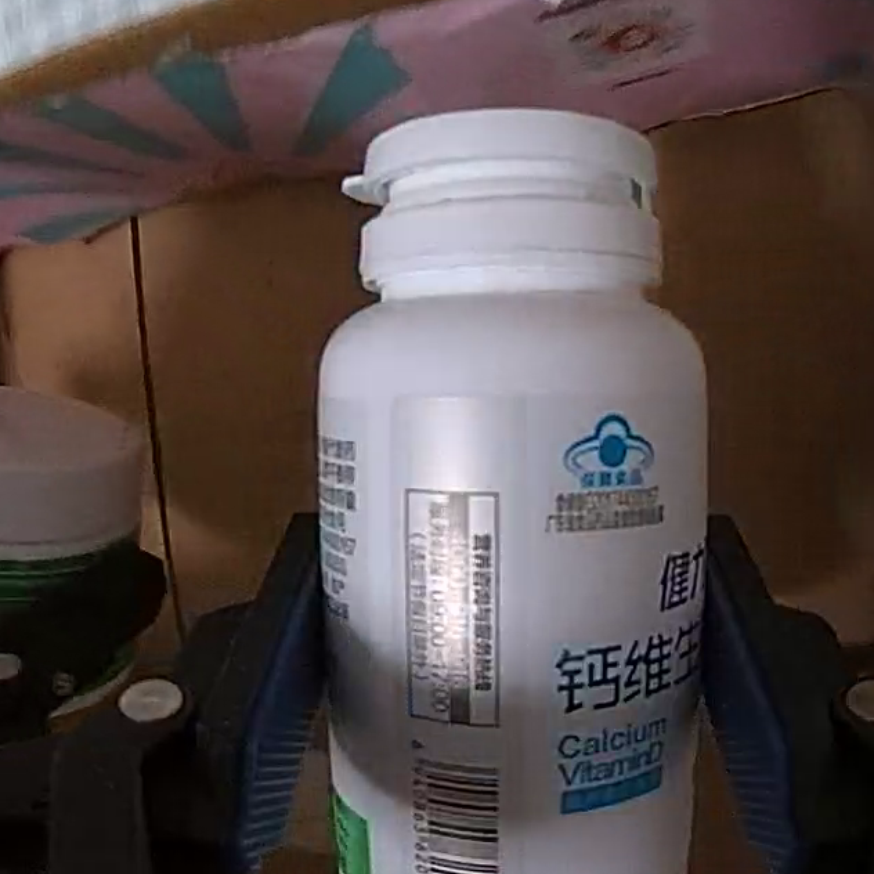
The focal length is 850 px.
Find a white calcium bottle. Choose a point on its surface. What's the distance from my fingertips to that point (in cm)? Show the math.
Where the fingertips would meet: at (512, 559), depth ~ 12.9 cm
White calcium bottle: at (512, 556), depth ~ 9.0 cm
Forward = object depth - fingertip depth = 9.0 - 12.9 = -3.9 cm
Right of the fingertips ~ 0.0 cm
Down from the fingertips ~ -1.1 cm
Distance = sqrt(forward**2 + right**2 + down**2) = sqrt((-3.9)**2 + 0.0**2 + (-1.1)**2) = 4.1 cm
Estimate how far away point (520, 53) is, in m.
0.142
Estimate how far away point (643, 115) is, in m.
0.181
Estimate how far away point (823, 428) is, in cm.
18.4
